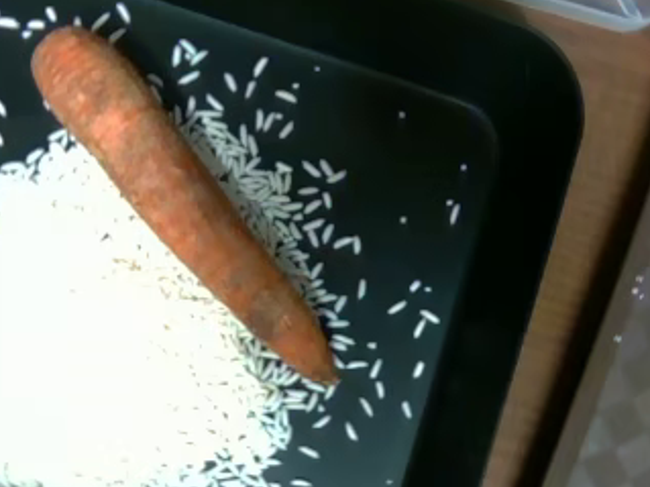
Width-wise, the carrot at (94, 90) comes in at 0.022 m.
The estimate for the length of the carrot at (94, 90) is 0.126 m.
The distance of the black tray at (384, 49) from the carrot at (94, 90) is about 0.086 m.
